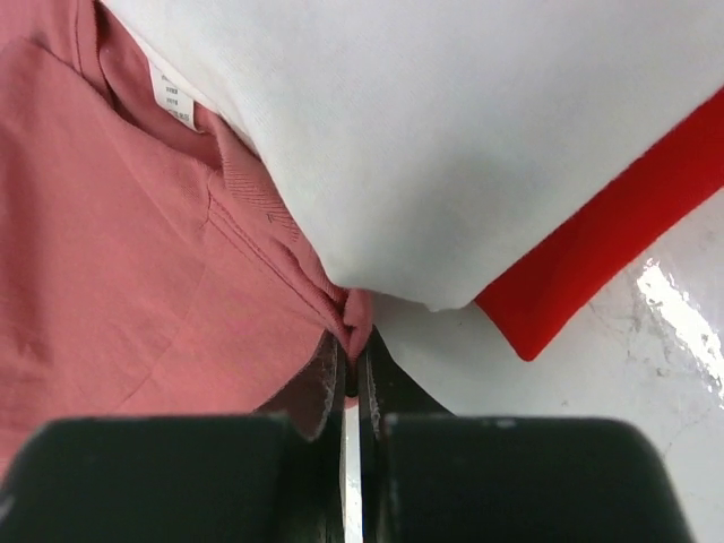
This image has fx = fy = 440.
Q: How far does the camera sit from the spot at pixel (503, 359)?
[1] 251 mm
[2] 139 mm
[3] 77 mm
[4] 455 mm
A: [2]
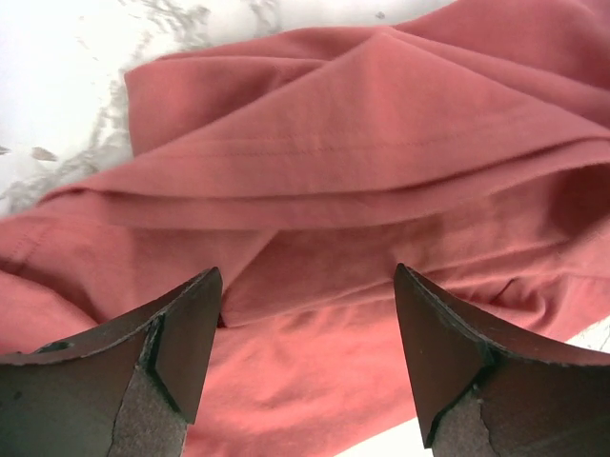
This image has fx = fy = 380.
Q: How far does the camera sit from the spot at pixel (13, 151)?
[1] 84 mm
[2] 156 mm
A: [2]
